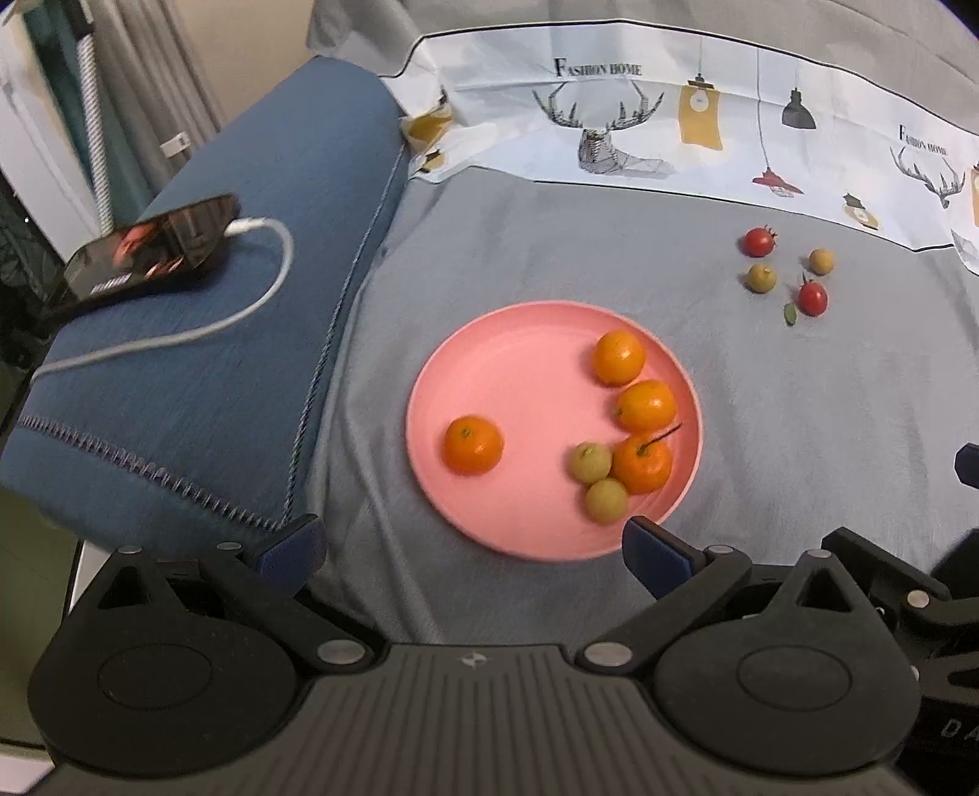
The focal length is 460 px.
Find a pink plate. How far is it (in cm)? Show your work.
Position in the image: (518, 366)
Endpoints: (406, 431), (702, 431)
Size in pixels = 702 - 406 = 296 px
Real size ≈ 19.8 cm
Distance from the camera = focal length * real size / size in pixels = 460 * 19.8 / 296 = 30.8 cm
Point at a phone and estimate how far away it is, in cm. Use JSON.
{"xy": [158, 255], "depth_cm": 21.5}
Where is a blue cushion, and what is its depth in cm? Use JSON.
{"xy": [175, 452], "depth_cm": 19.0}
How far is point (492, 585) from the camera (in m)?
0.261
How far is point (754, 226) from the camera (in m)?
0.415
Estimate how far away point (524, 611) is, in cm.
25.4
